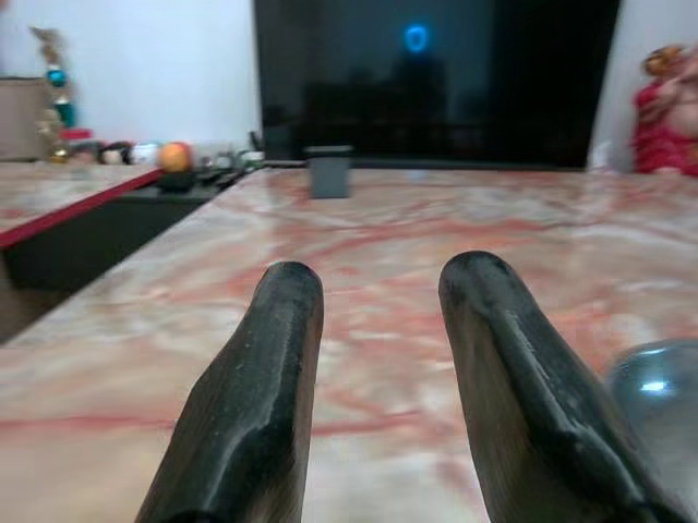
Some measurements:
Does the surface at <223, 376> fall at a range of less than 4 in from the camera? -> Yes.
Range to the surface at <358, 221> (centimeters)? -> 59.9 cm.
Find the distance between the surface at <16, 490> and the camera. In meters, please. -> 0.224 m.
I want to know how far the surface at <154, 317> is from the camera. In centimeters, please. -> 37.3 cm.
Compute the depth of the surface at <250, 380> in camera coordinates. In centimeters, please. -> 6.2 cm.
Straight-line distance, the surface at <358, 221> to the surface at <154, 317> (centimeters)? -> 30.3 cm.
